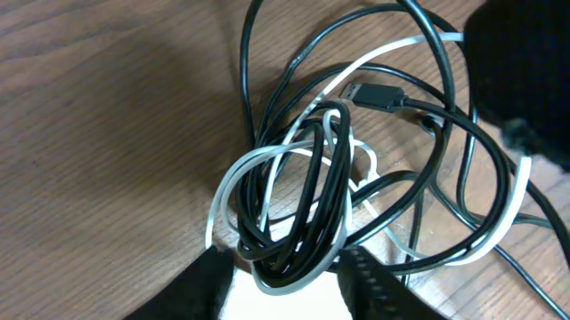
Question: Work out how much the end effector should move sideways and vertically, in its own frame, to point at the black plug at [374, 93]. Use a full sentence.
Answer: The alignment correction needed for the black plug at [374, 93] in the gripper frame is 2.1 inches right and 1.2 inches up.

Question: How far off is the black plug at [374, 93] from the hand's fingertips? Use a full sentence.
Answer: The Euclidean distance from the gripper fingertips to the black plug at [374, 93] is 4.9 inches.

